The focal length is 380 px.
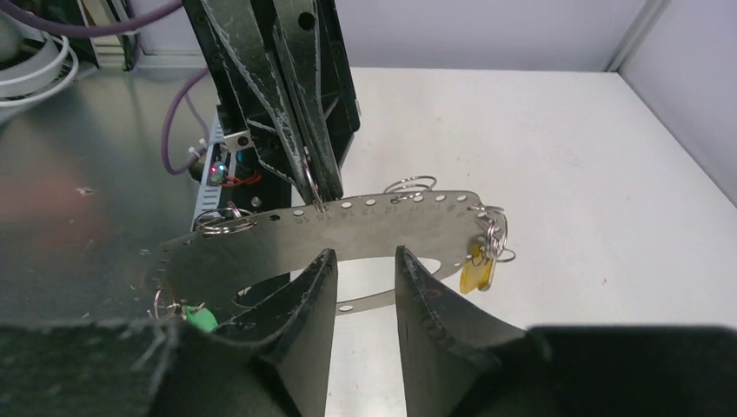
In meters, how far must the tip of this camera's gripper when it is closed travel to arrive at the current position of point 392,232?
0.019

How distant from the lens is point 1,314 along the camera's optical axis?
40.1cm

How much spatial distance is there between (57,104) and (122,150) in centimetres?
17.0

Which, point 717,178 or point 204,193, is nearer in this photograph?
point 204,193

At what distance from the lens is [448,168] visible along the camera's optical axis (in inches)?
23.09

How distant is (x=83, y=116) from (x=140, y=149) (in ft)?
0.429

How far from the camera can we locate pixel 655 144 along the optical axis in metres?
0.667

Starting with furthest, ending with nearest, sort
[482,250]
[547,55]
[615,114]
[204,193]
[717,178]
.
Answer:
[547,55] > [615,114] > [717,178] > [204,193] > [482,250]

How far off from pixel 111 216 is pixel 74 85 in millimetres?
321

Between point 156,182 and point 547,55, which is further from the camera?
point 547,55

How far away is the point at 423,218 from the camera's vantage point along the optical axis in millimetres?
160

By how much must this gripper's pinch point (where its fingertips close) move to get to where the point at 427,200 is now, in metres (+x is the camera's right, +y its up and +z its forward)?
(0.025, 0.023, 0.006)

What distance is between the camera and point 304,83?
0.524 feet

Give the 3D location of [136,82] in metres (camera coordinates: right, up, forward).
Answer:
(-0.410, 0.227, 0.656)

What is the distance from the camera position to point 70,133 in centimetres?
57.1

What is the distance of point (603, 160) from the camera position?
2.064 feet

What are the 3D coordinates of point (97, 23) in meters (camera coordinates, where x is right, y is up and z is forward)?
(-0.464, 0.321, 0.635)

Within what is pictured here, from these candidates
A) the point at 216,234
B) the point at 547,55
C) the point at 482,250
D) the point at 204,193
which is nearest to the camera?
the point at 216,234

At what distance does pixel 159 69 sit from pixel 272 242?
2.260 feet

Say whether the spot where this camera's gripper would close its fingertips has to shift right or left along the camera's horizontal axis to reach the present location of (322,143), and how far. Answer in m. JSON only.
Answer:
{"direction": "left", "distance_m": 0.018}

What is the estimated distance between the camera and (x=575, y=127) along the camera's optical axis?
26.69 inches

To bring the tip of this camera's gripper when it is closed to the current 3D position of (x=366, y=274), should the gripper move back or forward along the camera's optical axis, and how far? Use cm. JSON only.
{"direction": "forward", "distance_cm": 31.4}

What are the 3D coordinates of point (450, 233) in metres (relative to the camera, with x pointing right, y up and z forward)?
(0.036, -0.009, 0.166)

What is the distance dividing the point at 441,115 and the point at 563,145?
21.5 centimetres

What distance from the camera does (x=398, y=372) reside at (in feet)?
1.302

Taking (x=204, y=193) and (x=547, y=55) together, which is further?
(x=547, y=55)

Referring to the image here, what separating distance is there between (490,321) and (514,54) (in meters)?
0.863
